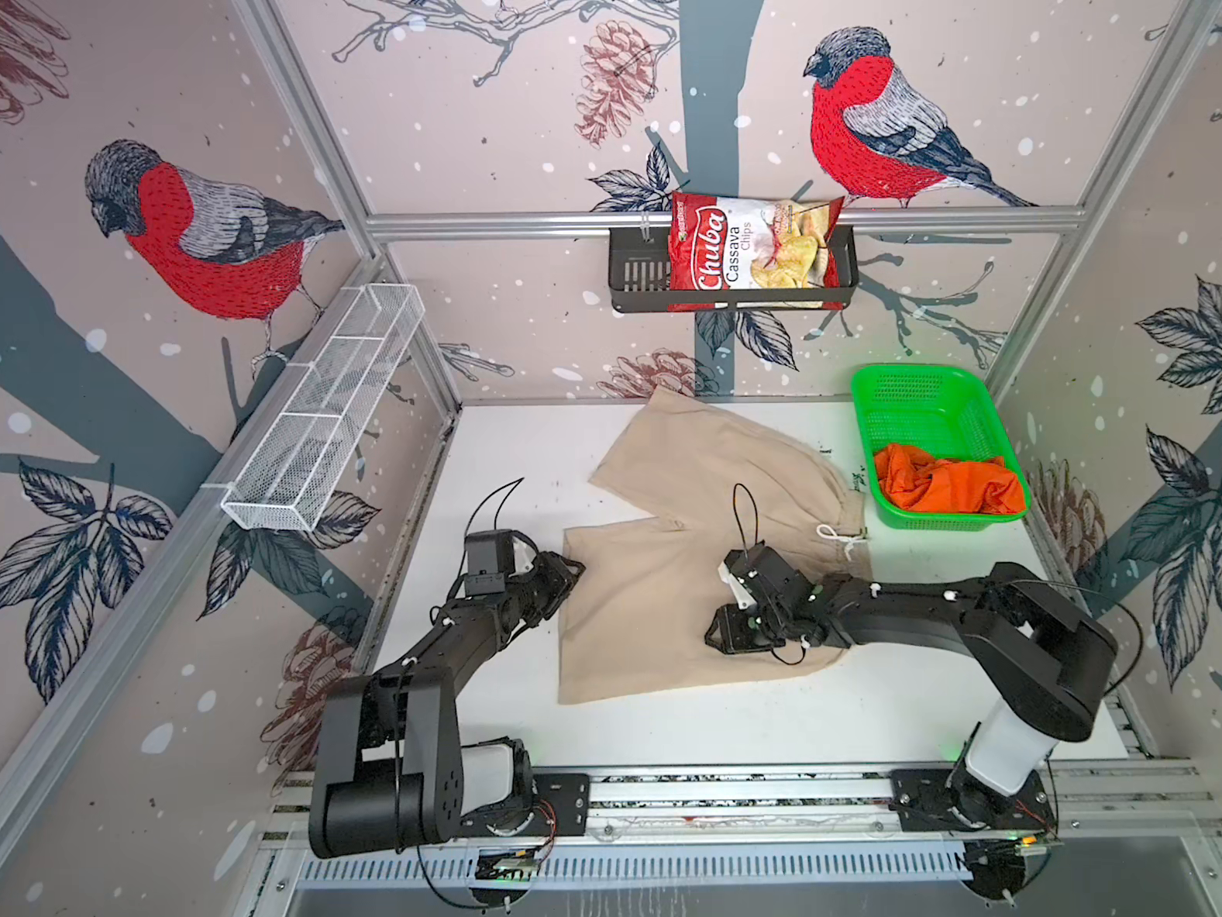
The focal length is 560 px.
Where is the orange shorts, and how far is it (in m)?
(910, 477), 0.969 m
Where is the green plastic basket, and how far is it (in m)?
(942, 412), 1.194 m
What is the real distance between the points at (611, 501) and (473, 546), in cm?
37.0
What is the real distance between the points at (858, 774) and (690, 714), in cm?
25.5
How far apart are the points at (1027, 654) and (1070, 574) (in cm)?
67.7
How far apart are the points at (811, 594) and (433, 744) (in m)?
0.431
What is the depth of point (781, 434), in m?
1.179
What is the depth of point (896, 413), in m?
1.192
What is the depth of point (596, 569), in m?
0.963
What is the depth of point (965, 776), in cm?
65.1
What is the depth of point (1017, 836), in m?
0.725
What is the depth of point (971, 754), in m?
0.634
